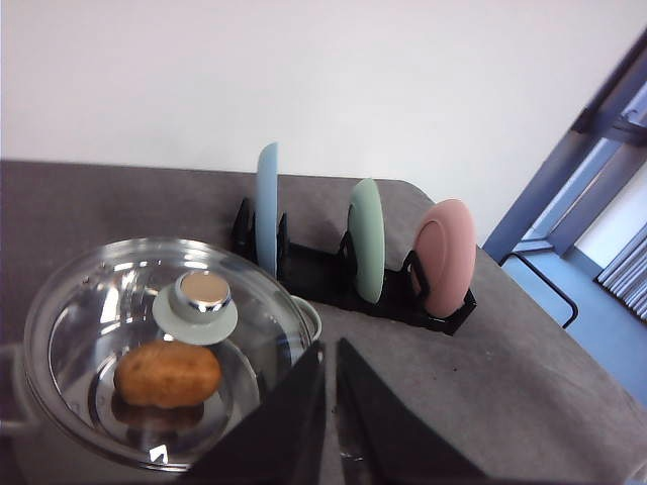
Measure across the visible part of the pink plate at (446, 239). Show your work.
Actual size ~ 18.7 cm
Edge pixels: (441, 202), (450, 315)
Size in the image = sqrt((450 - 441)**2 + (315 - 202)**2) = 113 px
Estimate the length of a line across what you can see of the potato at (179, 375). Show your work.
Actual size ~ 9.4 cm
Edge pixels: (116, 371), (220, 378)
Size in the image = sqrt((220 - 116)**2 + (378 - 371)**2) = 104 px
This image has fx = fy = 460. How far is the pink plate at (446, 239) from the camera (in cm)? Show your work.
Distance from the camera = focal length * actual size / size in the image = 460 * 18.7 / 113 = 76.1 cm
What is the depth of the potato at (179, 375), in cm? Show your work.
Distance from the camera = focal length * actual size / size in the image = 460 * 9.4 / 104 = 41.6 cm
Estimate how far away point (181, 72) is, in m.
0.753
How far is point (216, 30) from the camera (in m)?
0.736
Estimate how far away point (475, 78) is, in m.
1.141
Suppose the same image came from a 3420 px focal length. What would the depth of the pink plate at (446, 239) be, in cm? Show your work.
Distance from the camera = focal length * actual size / size in the image = 3420 * 18.7 / 113 = 566.0 cm
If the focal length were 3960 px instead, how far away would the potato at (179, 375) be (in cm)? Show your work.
Distance from the camera = focal length * actual size / size in the image = 3960 * 9.4 / 104 = 357.9 cm
